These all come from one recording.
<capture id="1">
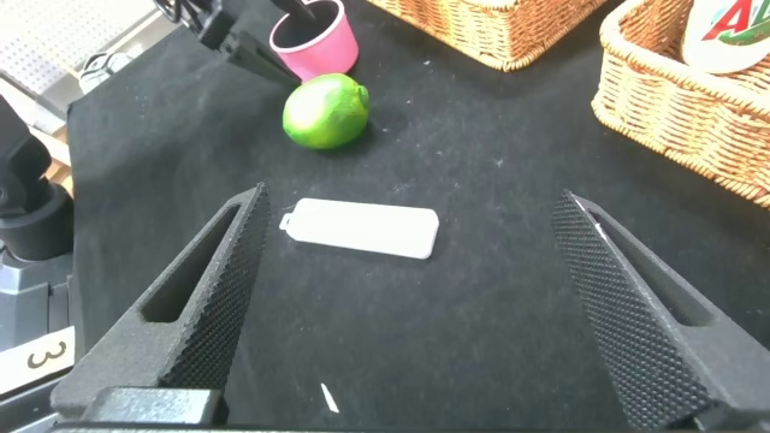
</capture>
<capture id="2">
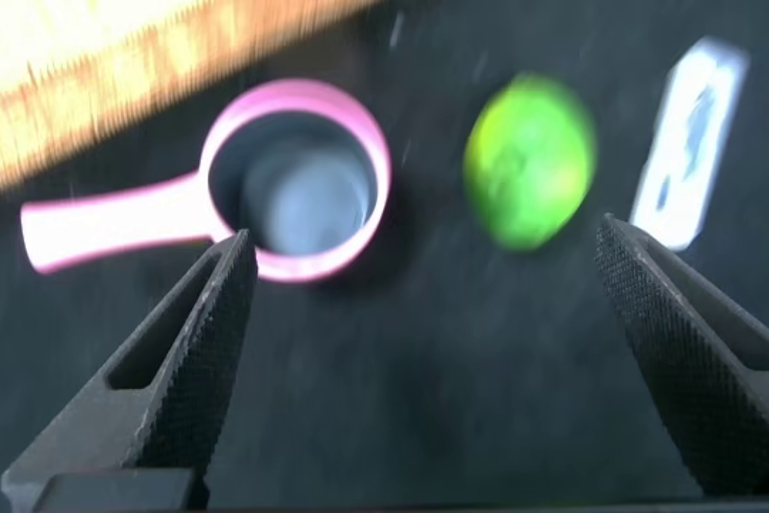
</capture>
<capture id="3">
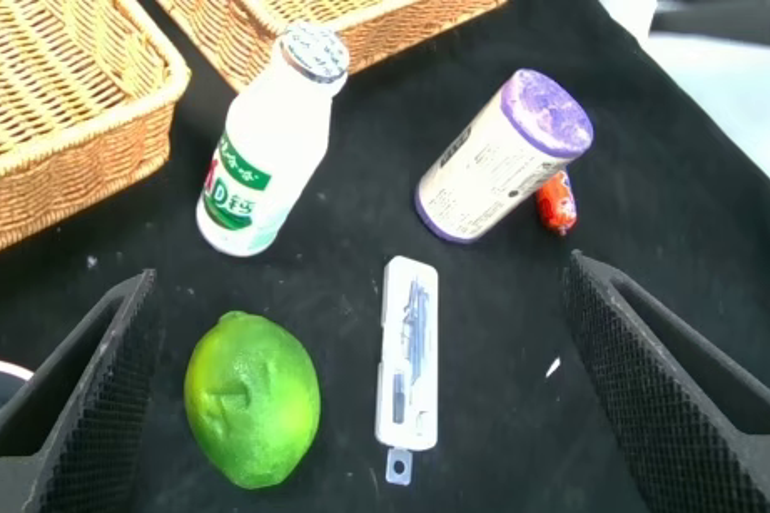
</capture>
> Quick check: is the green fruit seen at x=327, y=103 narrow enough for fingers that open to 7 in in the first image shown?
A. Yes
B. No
A. Yes
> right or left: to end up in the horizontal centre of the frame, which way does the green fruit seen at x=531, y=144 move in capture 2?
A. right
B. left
B. left
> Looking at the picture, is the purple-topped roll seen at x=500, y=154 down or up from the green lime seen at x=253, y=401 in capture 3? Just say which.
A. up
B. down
A. up
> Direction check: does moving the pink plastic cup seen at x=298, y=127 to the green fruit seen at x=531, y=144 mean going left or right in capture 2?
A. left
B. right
B. right
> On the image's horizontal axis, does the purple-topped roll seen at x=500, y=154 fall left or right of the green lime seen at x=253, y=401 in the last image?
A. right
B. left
A. right
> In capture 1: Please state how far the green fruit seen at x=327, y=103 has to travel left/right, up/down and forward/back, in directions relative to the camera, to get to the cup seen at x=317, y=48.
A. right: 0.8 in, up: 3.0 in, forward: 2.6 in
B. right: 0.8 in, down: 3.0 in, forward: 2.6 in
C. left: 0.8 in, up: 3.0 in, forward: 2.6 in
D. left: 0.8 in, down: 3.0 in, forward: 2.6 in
C. left: 0.8 in, up: 3.0 in, forward: 2.6 in
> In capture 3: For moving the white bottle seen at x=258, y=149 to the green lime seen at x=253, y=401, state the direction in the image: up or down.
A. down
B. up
A. down
